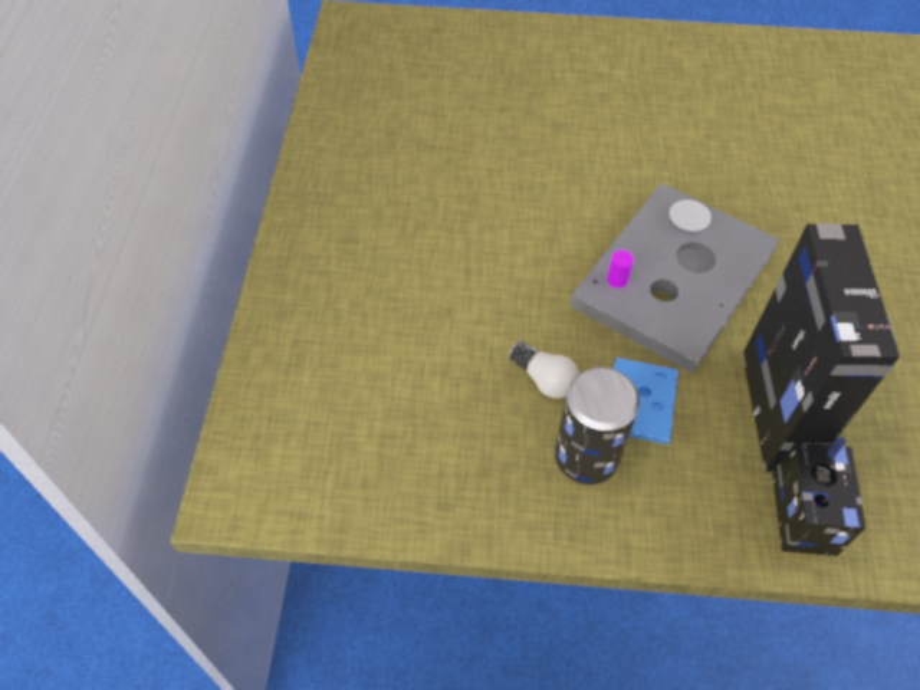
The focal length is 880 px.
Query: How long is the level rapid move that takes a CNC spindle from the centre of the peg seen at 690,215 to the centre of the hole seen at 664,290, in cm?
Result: 11 cm
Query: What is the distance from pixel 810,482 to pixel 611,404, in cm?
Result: 20 cm
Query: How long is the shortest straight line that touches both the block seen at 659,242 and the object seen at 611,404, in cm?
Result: 12 cm
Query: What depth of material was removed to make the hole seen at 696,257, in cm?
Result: 1 cm
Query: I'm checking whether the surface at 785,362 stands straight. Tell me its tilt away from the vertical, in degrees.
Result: 0 degrees
